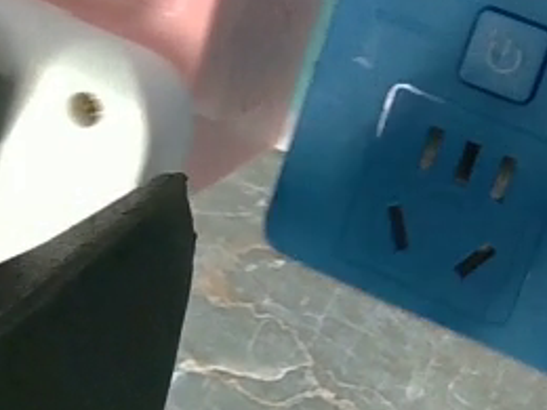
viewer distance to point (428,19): 14.3 cm
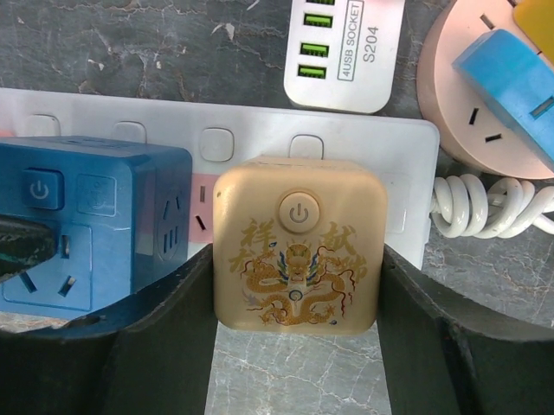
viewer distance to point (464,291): 20.7 cm
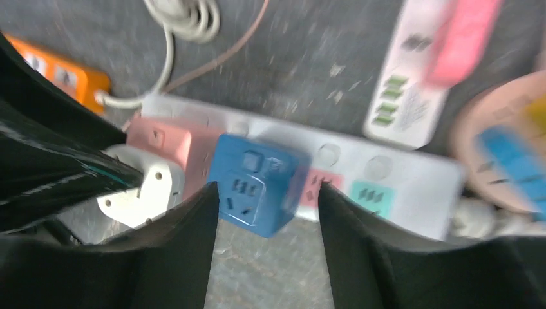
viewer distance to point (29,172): 15.2 cm
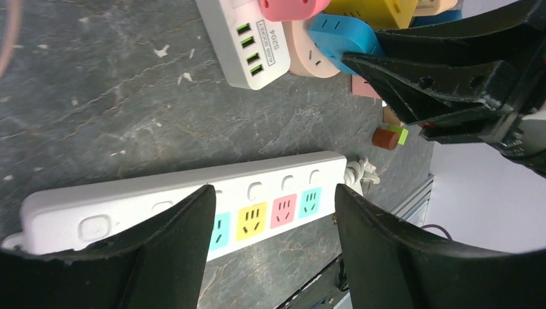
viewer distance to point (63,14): 15.4 cm
